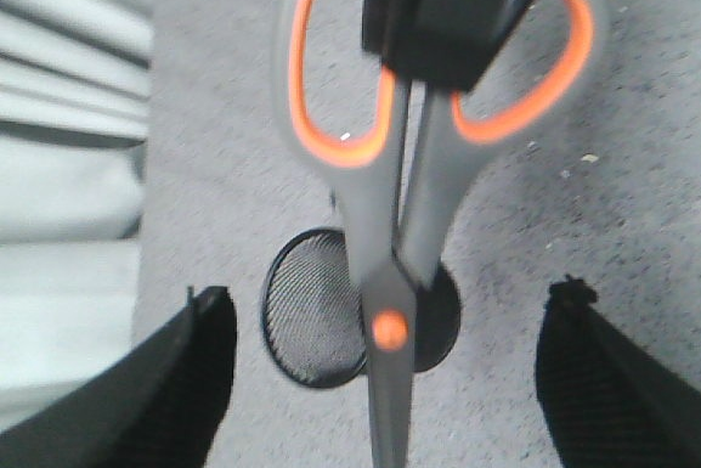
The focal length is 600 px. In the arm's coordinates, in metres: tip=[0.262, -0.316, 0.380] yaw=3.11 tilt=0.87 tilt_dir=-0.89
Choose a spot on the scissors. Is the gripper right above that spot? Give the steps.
Scissors: at (393, 252)
Spot straight below the gripper: (673, 334)
Offset right in the image ≈ -0.018 m
Offset up in the image ≈ 0.019 m
Image right, in the arm's axes = (cos(yaw), sin(yaw)) = (cos(3.11), sin(3.11)) = (-1.000, 0.032)
Image up, in the arm's axes = (-sin(yaw), cos(yaw)) = (-0.032, -1.000)
Move = offset right × image right + offset up × image up = -0.018 × (-1.000, 0.032) + 0.019 × (-0.032, -1.000) = (0.017, -0.020) m
Goal = tip + move = (0.262, -0.316) + (0.017, -0.020) = (0.279, -0.336) m
Distance to move = √(0.017² + (-0.020)²) = 0.026 m
Lined up (within 0.02 m)? 0.026 ≥ 0.02, so no
